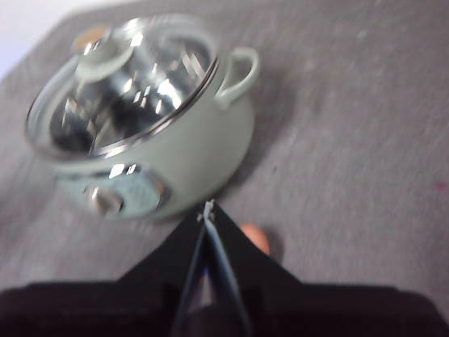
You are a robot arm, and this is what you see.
Prompt: Of the pot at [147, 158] and the lid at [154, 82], which is nearer to your fingertips?
Response: the pot

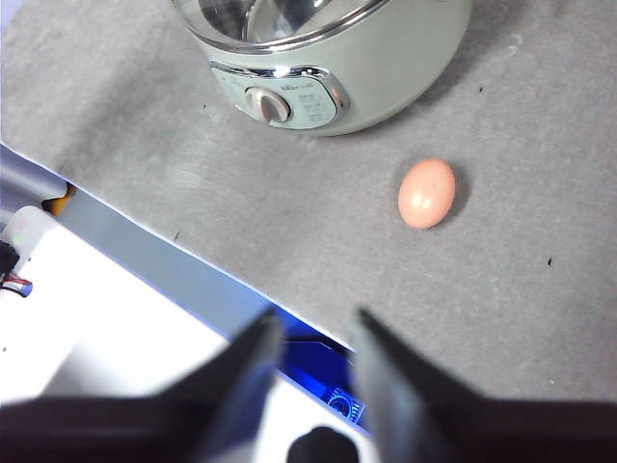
Prompt: Of the lid and the egg, which is nearer to your fingertips?
Response: the egg

